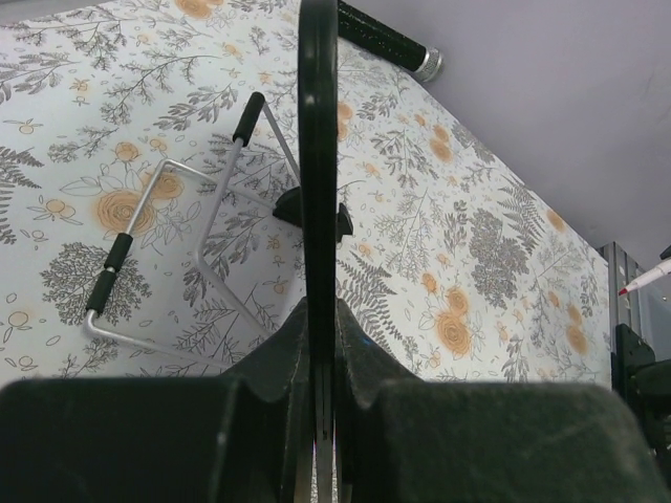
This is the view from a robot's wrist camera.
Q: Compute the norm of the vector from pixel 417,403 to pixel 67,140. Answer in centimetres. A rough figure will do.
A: Just about 35 cm.
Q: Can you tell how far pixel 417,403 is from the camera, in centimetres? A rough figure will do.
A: The camera is 4 cm from pixel 417,403.
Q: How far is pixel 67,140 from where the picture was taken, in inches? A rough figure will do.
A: 12 in, roughly.
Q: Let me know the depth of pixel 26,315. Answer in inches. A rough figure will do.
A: I'd say 9 in.
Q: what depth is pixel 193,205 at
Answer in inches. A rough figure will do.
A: The depth is 13 in.
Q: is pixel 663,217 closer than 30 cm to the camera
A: No
